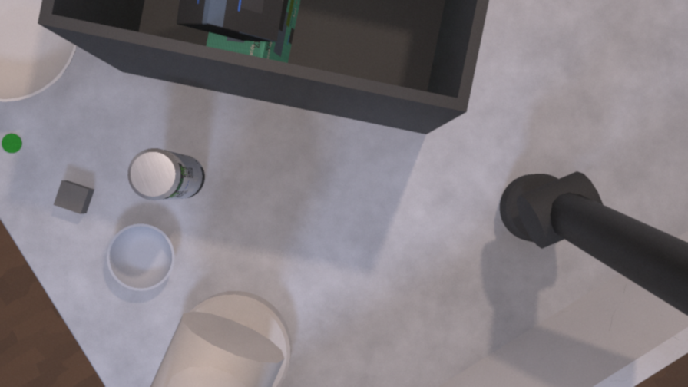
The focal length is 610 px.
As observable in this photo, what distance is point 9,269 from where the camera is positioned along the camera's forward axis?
4.636 ft

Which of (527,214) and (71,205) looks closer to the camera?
(527,214)

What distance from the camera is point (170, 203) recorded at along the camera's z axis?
751 mm

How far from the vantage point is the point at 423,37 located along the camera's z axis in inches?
29.72

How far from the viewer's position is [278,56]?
2.299ft

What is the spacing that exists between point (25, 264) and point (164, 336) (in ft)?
2.75

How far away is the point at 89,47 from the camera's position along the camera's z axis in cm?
60.7

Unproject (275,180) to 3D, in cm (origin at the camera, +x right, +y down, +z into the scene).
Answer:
(-8.5, -1.6, 75.4)

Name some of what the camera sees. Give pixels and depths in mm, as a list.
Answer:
- block [74, 196]: 729 mm
- can [165, 175]: 617 mm
- coin [11, 143]: 743 mm
- bowl [140, 257]: 746 mm

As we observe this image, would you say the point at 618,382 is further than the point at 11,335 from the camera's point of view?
No

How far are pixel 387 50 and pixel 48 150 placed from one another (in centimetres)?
43.1

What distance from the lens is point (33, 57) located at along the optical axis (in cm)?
74.1

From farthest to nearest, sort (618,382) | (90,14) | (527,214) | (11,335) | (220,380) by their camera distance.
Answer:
(11,335) > (527,214) > (90,14) > (618,382) > (220,380)

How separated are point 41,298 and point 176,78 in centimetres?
94.9

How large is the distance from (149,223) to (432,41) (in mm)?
414

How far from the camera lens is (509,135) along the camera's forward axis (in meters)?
0.76

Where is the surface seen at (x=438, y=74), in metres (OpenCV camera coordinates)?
(0.106, -0.133, 0.688)

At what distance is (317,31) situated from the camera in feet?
2.46
